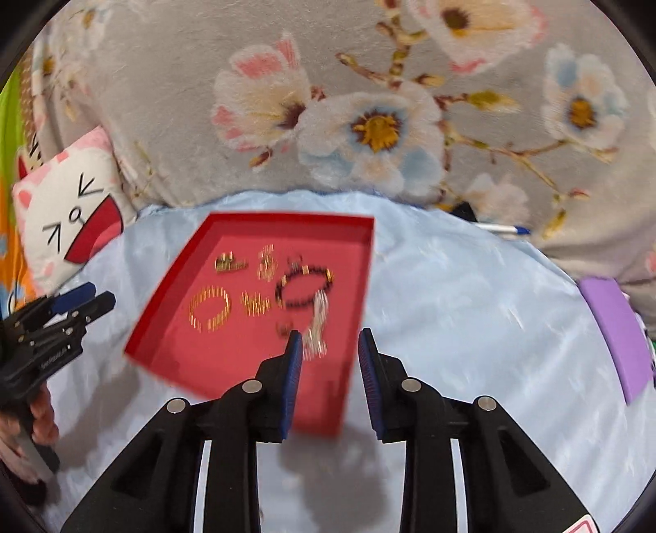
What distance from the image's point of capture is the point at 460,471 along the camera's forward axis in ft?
0.497

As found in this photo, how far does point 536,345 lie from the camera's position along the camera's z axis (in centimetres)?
22.7

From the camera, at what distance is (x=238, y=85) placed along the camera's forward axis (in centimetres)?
27.3

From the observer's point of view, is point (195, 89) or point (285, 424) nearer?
point (285, 424)

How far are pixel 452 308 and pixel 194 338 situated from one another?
0.999 ft

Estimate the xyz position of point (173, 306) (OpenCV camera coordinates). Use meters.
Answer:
(-0.204, 0.041, 0.285)

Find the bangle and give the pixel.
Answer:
[209, 310]

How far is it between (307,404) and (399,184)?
336 millimetres

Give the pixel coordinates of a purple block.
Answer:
[615, 332]

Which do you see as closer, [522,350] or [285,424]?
[285,424]

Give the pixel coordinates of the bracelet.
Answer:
(304, 287)

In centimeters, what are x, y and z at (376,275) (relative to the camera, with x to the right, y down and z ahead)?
(5.8, 0.0, 30.9)

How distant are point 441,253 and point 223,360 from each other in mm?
293

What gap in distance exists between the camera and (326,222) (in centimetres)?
31.9

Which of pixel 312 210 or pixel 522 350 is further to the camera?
pixel 312 210

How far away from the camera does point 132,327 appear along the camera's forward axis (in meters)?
0.281

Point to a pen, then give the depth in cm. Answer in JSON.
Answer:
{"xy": [502, 230], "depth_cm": 35.2}

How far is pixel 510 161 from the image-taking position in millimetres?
269

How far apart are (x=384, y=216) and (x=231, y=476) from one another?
0.367 m

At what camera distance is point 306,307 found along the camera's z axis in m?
0.282

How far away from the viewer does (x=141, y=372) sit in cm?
23.3

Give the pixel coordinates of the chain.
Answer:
[318,324]
